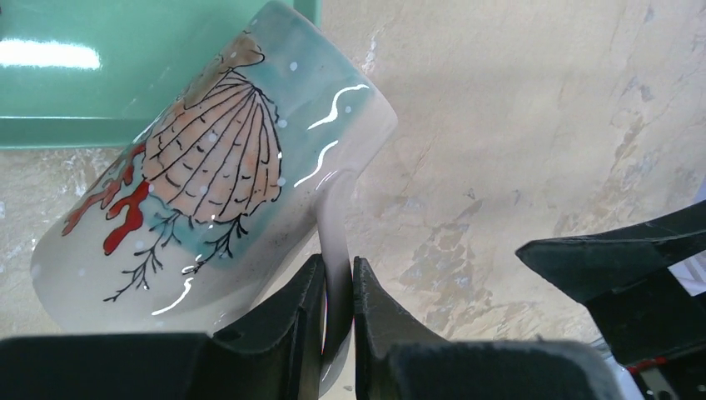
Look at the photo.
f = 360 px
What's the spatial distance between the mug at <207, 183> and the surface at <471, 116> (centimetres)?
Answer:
25.1cm
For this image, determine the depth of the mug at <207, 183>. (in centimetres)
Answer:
12.3cm
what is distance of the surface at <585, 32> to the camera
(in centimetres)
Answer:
33.7cm
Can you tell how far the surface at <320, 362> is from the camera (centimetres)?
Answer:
11.9cm
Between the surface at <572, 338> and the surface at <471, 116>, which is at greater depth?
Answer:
The surface at <572, 338>
